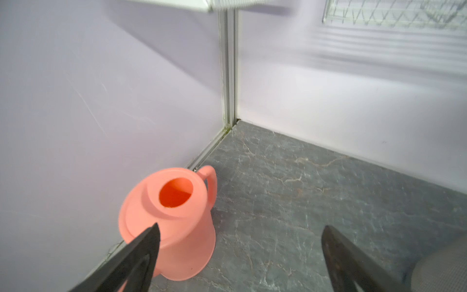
required lateral move for the pink watering can: left
forward TCP travel left to the pink watering can: 9.7 centimeters
tool tip to the pink handle at (206, 172): 15.0 centimeters
